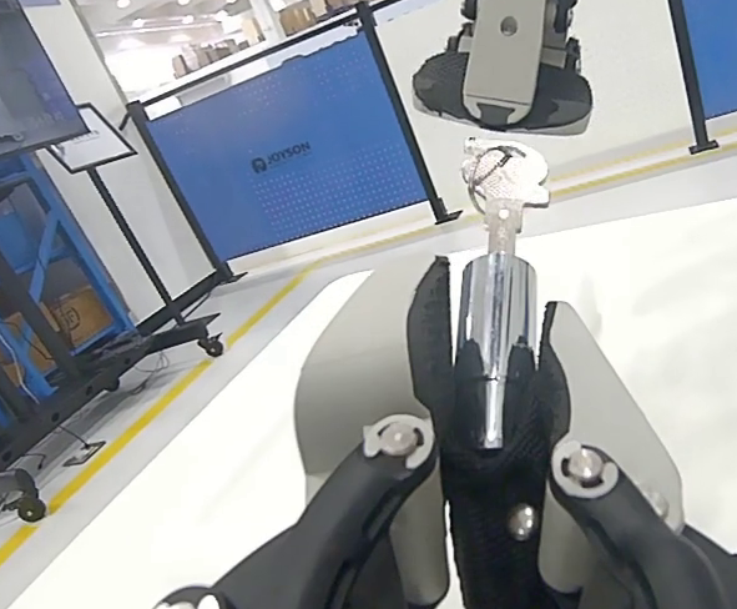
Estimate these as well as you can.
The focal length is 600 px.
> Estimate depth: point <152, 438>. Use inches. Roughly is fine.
About 88 inches.
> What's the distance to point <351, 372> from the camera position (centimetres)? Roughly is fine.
10 centimetres, roughly.
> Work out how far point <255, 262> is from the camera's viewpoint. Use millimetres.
Approximately 4074 millimetres.
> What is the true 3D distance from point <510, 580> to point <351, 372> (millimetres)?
Roughly 46 millimetres in a straight line.
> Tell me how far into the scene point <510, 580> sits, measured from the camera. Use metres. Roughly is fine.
Estimated at 0.10 metres.
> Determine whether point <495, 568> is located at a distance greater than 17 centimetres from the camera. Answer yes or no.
no
